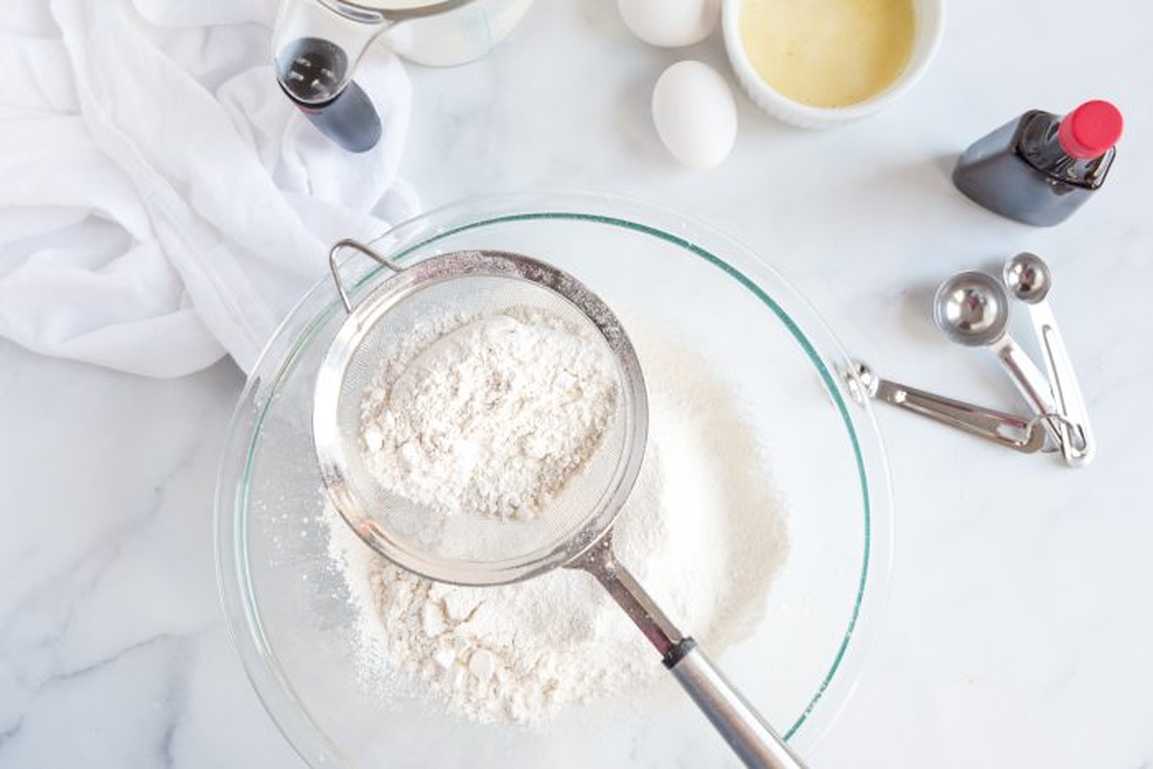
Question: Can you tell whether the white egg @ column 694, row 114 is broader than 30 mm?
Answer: yes

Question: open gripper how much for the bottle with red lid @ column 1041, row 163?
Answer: My estimate is 54 mm.

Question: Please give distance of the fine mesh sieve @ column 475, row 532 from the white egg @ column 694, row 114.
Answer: About 234 mm, straight-line.

